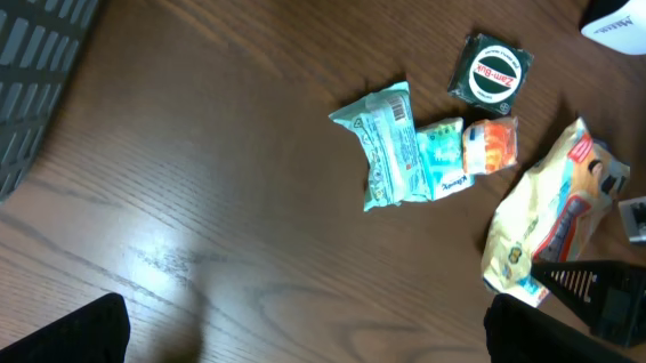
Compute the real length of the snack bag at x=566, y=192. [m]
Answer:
around 0.19 metres
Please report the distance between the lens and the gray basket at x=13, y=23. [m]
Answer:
Approximately 0.20 metres.
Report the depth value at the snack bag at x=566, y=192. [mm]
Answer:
The depth is 395 millimetres.
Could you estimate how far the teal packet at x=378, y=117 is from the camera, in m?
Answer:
0.35 metres or so.
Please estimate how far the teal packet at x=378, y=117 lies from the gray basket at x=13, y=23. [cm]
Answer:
Approximately 27 centimetres.
